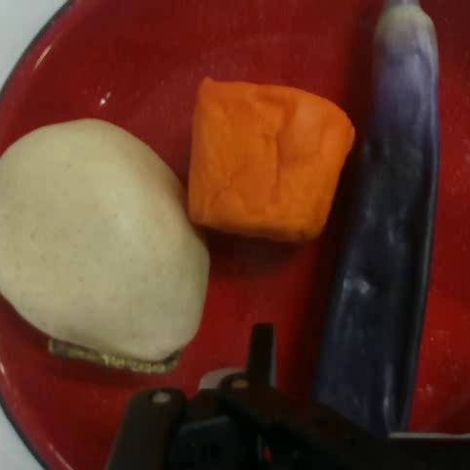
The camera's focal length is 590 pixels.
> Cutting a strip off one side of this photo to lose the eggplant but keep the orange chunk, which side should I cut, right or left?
right
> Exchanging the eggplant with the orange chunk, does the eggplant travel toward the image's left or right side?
left
